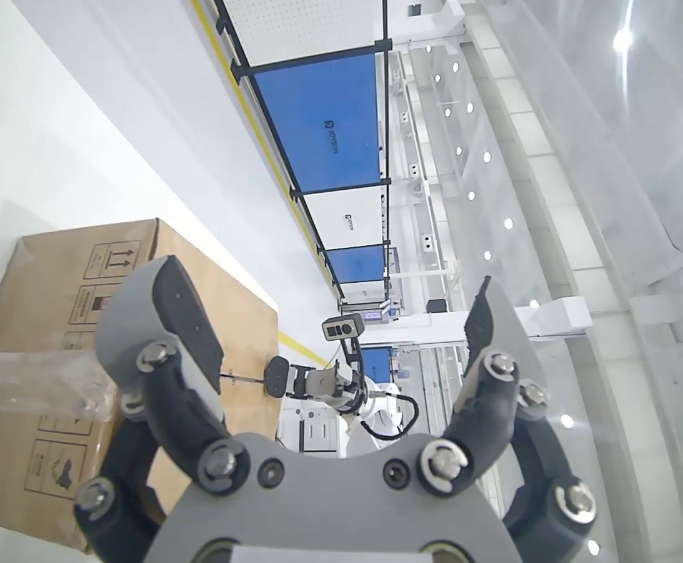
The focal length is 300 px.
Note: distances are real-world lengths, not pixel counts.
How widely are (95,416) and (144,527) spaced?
0.182 m

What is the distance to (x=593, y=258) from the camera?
15.435ft

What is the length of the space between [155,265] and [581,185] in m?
6.370

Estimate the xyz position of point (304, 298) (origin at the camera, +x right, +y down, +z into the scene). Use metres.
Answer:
(-0.461, 0.216, 3.806)

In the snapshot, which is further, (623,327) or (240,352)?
(623,327)

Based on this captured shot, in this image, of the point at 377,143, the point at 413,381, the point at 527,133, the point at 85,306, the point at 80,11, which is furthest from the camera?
the point at 413,381

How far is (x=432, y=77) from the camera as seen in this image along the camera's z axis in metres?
7.413

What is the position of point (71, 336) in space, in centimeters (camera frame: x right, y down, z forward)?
(-20.8, 4.3, 21.8)

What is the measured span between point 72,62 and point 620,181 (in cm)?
602.7

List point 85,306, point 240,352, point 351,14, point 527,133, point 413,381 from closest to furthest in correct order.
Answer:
1. point 85,306
2. point 240,352
3. point 351,14
4. point 527,133
5. point 413,381

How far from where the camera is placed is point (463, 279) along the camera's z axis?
7169mm

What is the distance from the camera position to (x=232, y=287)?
15.31 inches

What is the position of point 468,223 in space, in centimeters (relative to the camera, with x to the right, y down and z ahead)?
(306.2, -138.8, 716.1)

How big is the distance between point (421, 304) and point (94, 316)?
718.3 centimetres

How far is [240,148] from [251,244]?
0.742m

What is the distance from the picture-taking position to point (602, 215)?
14.881ft

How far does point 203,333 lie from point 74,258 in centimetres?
23.8

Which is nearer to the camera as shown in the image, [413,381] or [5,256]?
[5,256]

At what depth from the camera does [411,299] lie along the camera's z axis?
705.7 cm

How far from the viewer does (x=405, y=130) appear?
281.44 inches

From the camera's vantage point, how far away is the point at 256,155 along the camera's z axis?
249.5 cm

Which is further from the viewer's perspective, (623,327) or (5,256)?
(623,327)

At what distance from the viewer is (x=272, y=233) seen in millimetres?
2816
